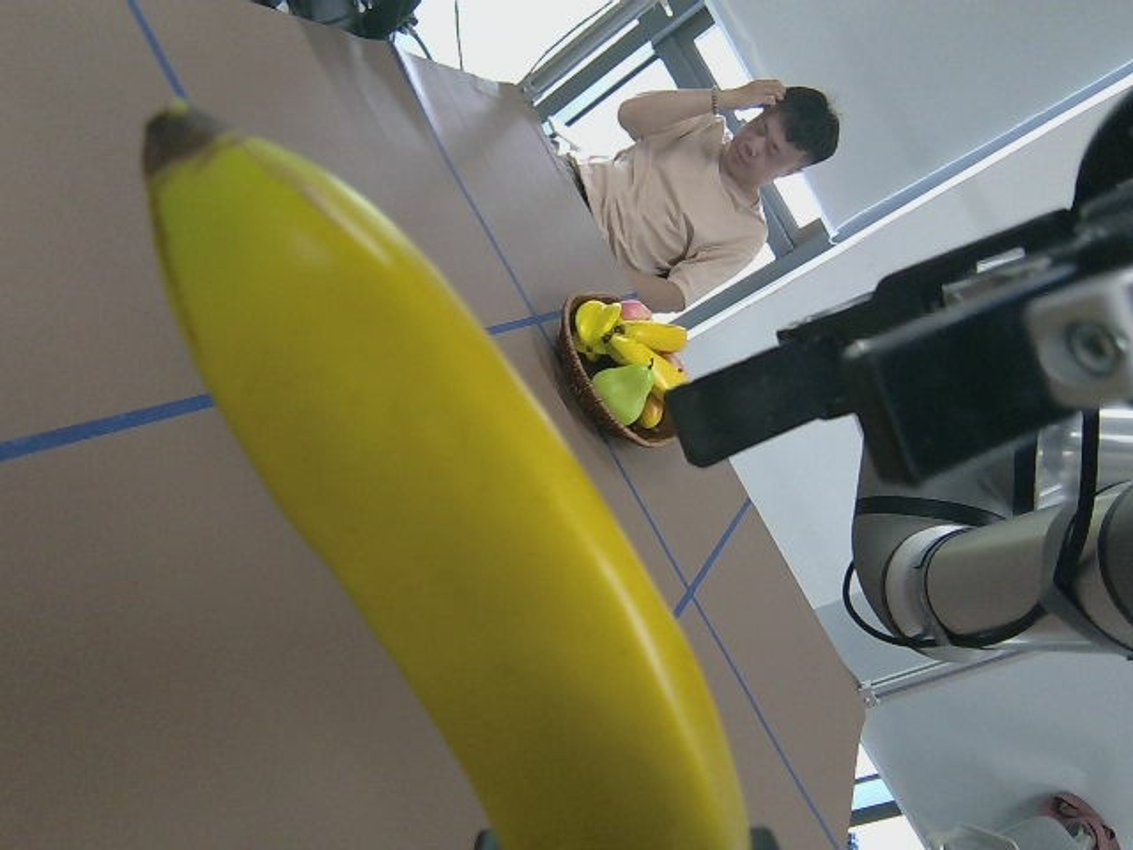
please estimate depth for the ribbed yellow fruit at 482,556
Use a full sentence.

The ribbed yellow fruit at 482,556 has a depth from the camera of 10.6 centimetres.

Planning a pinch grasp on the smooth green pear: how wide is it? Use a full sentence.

A gripper closing on the smooth green pear needs an opening of about 6.2 centimetres.

